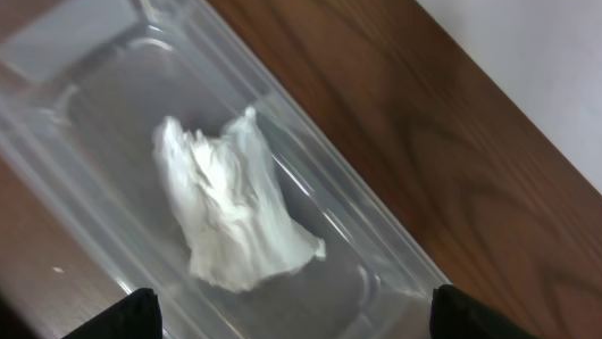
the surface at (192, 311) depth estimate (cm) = 28.1
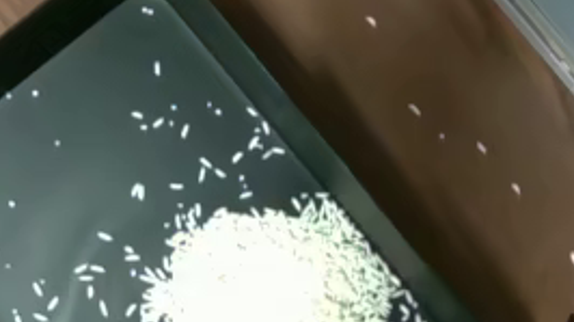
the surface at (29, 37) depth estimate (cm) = 29.5
